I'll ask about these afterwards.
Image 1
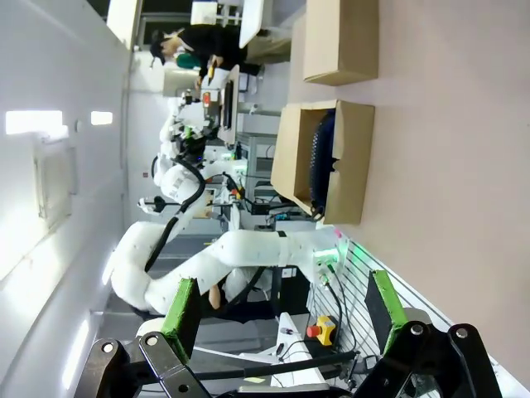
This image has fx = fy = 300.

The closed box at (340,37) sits 0.5m from the camera.
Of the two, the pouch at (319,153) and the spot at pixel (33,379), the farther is the spot at pixel (33,379).
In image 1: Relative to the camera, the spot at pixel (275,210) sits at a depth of 2.6m.
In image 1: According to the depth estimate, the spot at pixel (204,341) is 3.5m from the camera.
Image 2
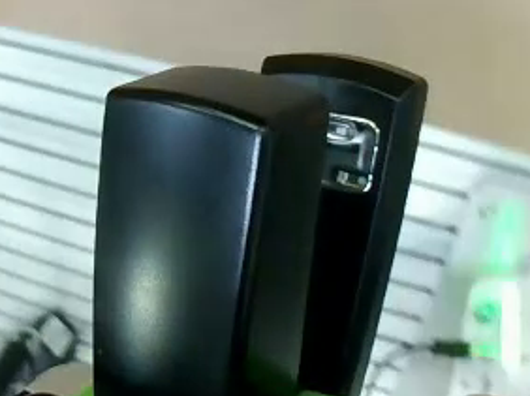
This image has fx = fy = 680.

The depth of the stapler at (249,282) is 0.1m.
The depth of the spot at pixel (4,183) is 0.6m.
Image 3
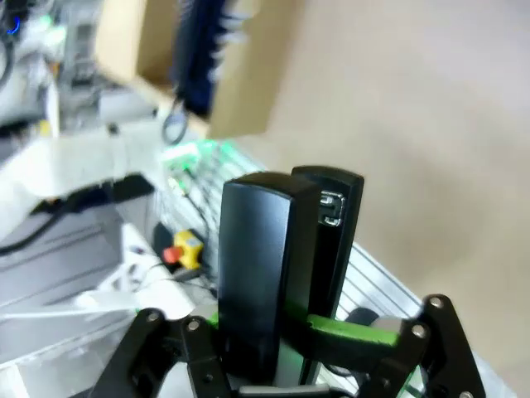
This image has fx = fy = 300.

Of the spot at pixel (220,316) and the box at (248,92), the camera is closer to the spot at pixel (220,316).
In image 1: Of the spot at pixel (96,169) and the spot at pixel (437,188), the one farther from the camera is the spot at pixel (96,169).
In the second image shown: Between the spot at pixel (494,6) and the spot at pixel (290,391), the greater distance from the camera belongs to the spot at pixel (494,6).
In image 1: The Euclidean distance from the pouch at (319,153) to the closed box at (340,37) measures 0.2m.
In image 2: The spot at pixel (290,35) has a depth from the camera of 0.3m.
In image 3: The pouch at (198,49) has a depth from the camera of 0.3m.
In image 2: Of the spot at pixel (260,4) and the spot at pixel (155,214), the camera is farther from the spot at pixel (260,4).
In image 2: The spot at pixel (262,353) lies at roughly 0.1m from the camera.
